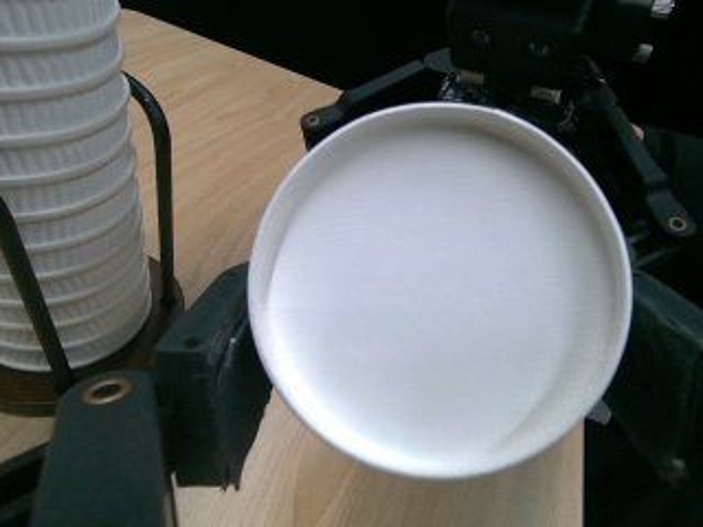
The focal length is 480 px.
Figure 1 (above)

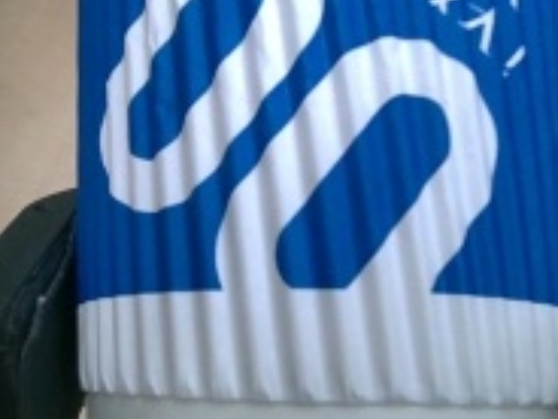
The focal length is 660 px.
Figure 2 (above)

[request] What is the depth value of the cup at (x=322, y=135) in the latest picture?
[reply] It's 60 mm away.
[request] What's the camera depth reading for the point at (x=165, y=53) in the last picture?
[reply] It's about 62 mm away.
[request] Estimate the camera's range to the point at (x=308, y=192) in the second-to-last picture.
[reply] The depth is 78 mm.
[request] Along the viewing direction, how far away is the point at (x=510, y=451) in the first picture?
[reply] It's 69 mm away.
